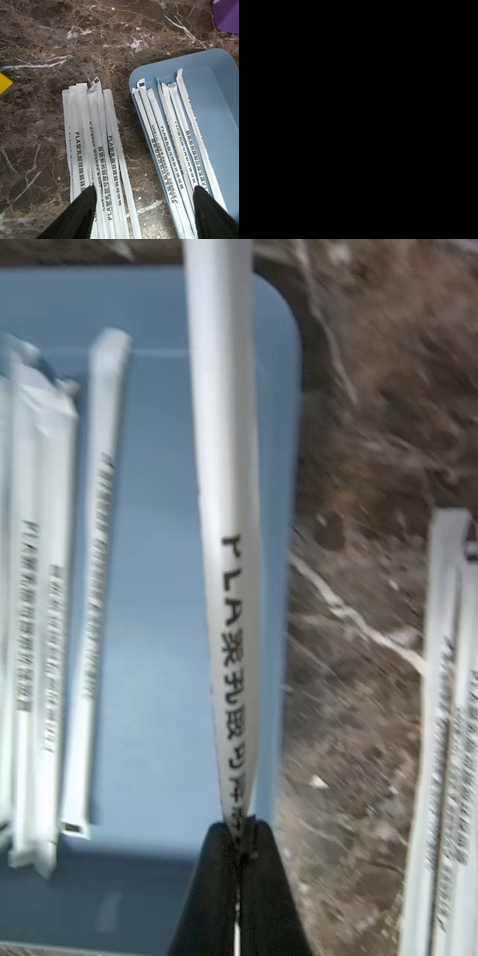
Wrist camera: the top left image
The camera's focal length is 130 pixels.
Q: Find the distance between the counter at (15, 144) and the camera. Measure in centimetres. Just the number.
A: 21.1
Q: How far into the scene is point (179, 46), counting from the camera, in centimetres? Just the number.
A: 24.7
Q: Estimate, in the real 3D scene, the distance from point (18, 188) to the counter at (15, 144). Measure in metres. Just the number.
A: 0.054
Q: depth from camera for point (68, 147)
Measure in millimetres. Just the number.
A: 205
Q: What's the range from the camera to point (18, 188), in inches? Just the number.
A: 7.8
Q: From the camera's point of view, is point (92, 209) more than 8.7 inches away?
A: No.
